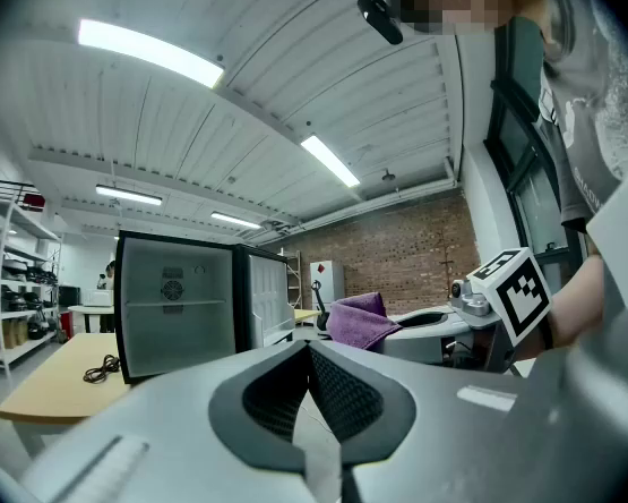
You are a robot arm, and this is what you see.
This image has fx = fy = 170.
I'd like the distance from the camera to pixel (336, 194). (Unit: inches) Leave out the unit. 132.8
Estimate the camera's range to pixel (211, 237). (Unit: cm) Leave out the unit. 451.1
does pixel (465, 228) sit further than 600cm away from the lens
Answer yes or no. no
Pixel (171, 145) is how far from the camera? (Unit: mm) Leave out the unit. 1622
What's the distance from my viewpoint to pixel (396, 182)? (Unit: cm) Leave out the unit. 299.9
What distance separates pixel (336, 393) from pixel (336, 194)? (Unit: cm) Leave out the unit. 355.5
